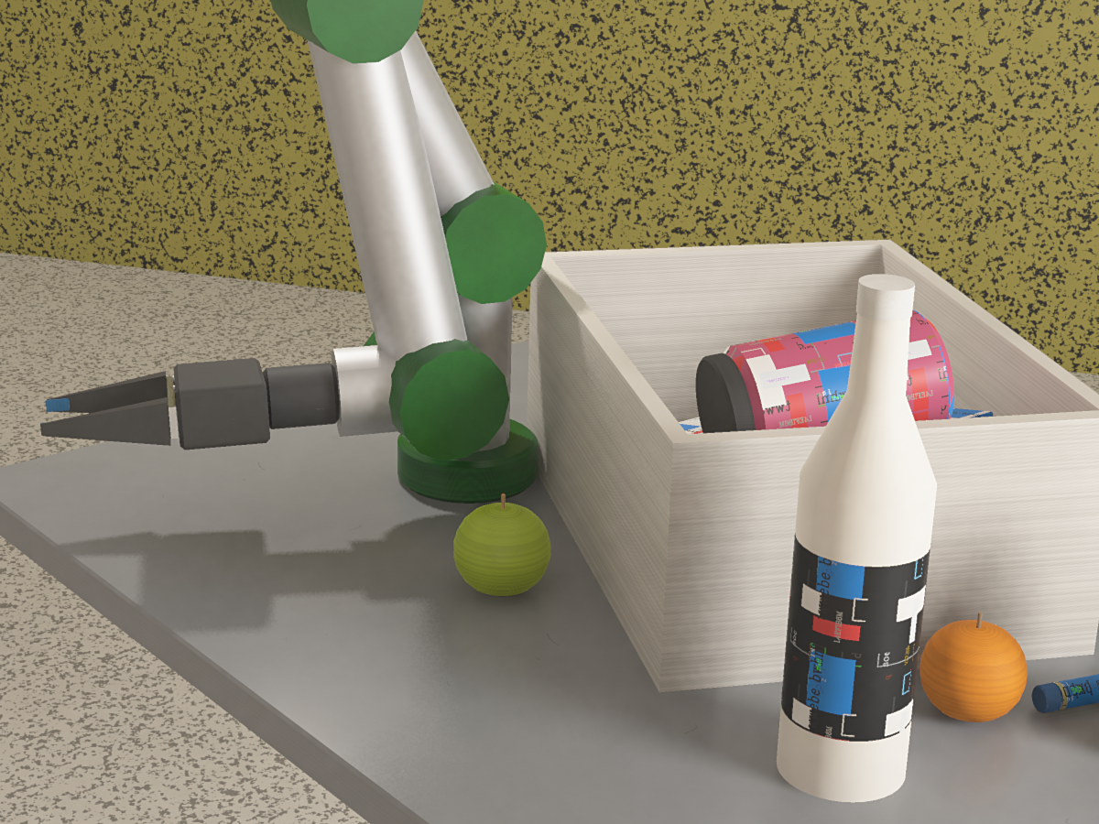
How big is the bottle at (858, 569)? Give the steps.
Real size ≈ 30.6 cm
Edges: (836, 800), (888, 275)
Size in the image = √((888 - 836)² + (800 - 275)²) = 528 px
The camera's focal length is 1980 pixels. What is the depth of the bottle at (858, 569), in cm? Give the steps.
Depth = focal length · real size / size in the image = 1980 · 30.6 / 528 = 114.8 cm
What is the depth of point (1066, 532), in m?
1.28
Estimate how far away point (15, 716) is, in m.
2.55
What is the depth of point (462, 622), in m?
1.34
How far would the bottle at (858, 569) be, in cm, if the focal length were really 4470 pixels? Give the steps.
Depth = focal length · real size / size in the image = 4470 · 30.6 / 528 = 259.1 cm
